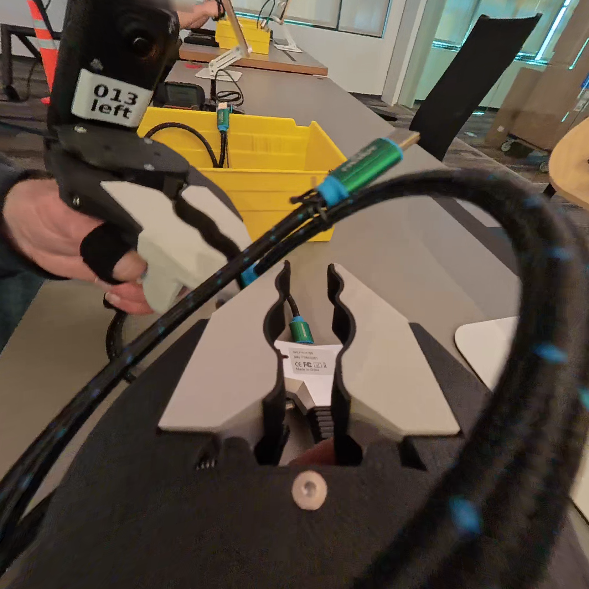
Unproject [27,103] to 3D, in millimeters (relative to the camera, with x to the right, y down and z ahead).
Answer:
(-2382, -1717, 2695)

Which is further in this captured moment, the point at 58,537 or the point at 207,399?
the point at 207,399

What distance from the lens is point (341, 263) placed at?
0.374 m

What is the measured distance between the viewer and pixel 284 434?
21.4 cm

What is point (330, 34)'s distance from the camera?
3.998 metres

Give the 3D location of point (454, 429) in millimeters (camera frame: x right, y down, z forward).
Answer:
(36, 30, 62)

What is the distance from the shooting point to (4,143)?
2137 millimetres

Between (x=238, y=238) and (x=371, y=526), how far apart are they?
150 millimetres

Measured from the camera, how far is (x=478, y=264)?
0.402m

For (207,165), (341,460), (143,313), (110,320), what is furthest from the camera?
(207,165)

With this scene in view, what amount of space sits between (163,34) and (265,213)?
0.201m

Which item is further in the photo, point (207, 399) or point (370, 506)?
point (207, 399)

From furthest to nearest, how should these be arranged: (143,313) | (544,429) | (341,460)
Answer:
(143,313) > (341,460) > (544,429)

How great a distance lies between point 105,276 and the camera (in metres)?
0.163

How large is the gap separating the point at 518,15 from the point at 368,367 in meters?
6.421

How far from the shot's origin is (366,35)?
13.384 ft

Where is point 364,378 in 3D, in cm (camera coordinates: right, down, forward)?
(1.9, 2.2, 7.4)

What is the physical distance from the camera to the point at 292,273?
0.351m

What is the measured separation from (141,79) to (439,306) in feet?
1.110

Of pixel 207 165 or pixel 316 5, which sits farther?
pixel 316 5

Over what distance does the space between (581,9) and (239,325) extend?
442.7 centimetres

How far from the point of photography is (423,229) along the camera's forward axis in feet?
1.508

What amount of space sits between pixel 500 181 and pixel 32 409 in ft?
0.987
